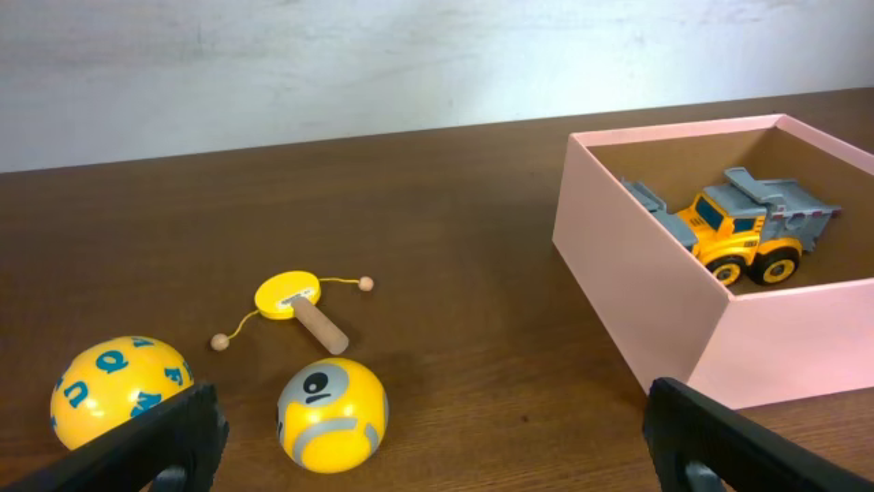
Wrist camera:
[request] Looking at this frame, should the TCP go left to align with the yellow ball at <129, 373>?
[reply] Yep
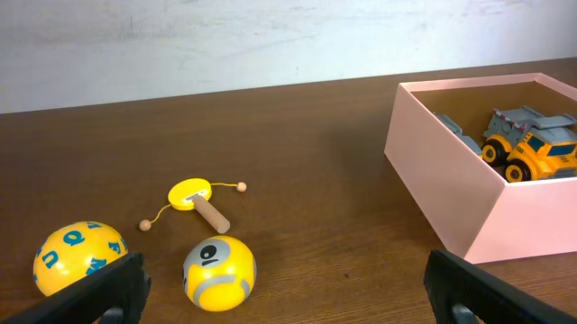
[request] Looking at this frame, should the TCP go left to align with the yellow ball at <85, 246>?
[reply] Yep
